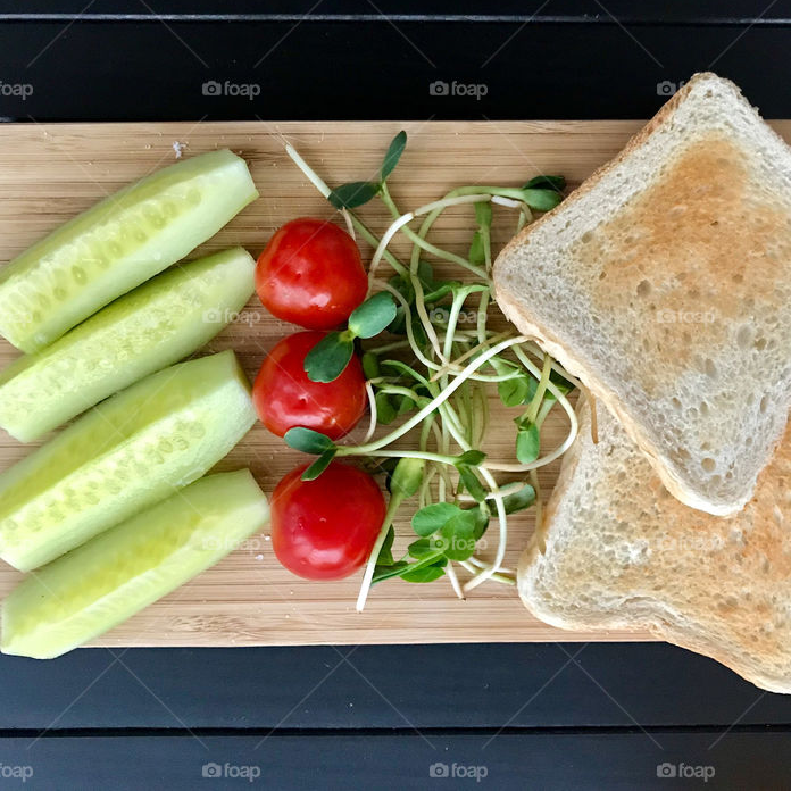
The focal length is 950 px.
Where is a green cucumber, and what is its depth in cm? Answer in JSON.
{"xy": [111, 248], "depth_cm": 31.0}
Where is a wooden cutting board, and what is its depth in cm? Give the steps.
Pixel: (342, 155)
Endpoints: (294, 639), (301, 127)
Span in pixels = √((301 − 294)² + (639 − 127)²) = 512 px
Actual span ≈ 17.9 cm
Depth = focal length × actual span / span in pixels = 950 × 17.9 / 512 = 33.2 cm
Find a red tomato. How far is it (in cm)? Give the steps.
Pixel: (326, 521)
Endpoints: (281, 563), (372, 479)
Span in pixels = √((372 − 281)² + (563 − 479)²) = 124 px
Actual span ≈ 4.0 cm
Depth = focal length × actual span / span in pixels = 950 × 4.0 / 124 = 30.6 cm
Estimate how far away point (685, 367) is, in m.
0.297
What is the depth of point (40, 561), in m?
0.326
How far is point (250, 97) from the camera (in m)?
0.355
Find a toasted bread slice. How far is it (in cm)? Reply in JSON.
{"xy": [708, 289], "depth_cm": 29.7}
